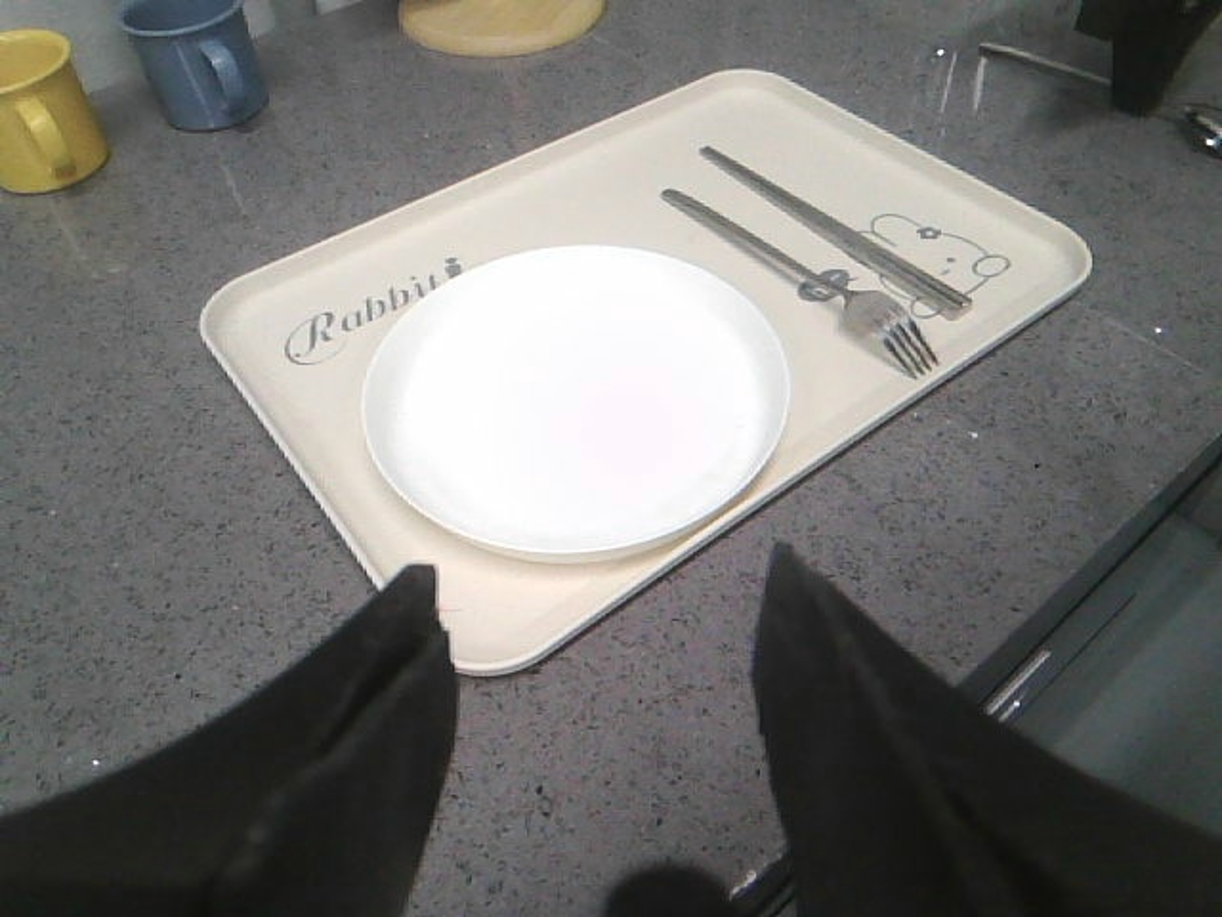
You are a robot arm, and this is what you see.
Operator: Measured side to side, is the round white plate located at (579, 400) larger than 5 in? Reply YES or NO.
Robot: YES.
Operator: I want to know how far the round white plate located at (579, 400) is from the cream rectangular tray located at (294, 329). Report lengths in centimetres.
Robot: Best guess: 15.1 cm.
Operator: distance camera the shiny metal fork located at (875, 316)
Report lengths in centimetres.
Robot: Roughly 42.8 cm from the viewpoint.
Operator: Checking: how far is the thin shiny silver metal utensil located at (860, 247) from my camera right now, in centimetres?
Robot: The thin shiny silver metal utensil located at (860, 247) sits about 48.0 cm away.
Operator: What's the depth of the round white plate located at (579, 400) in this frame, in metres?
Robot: It's 0.413 m away.
